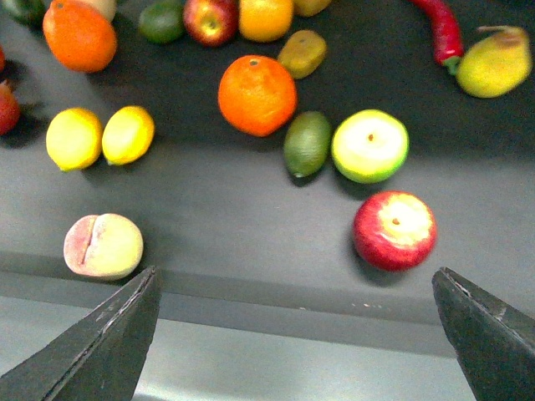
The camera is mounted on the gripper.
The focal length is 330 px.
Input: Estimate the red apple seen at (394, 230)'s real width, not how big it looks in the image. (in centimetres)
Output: Probably around 8cm.
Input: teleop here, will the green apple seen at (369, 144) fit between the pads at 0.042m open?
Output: no
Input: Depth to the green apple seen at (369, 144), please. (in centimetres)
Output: Somewhere near 37cm.
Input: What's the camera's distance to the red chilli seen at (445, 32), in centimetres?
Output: Approximately 45cm.
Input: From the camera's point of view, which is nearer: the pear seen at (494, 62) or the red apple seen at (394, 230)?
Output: The red apple is the nearer one.
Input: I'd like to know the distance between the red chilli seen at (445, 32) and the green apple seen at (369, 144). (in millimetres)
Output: 232mm or so.
